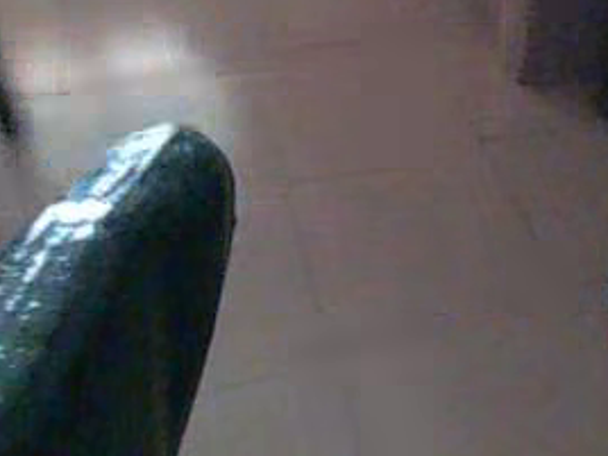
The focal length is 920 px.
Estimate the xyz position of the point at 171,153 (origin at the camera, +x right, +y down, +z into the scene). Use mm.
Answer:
(-12, -7, 90)

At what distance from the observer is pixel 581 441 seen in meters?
0.87

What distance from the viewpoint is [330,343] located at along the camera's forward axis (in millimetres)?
965

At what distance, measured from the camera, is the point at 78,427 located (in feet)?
0.23

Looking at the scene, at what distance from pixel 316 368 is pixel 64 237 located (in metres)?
0.88

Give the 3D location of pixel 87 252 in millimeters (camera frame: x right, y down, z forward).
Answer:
(-16, 2, 74)

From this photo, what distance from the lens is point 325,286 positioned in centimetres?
100.9

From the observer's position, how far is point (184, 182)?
89 millimetres

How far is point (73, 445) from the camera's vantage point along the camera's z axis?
70mm

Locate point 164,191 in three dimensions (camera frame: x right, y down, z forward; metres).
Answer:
(-0.012, -0.003, 0.085)

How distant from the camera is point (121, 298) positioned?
0.244 ft

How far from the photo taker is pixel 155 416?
86 mm

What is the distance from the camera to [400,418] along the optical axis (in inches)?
35.64
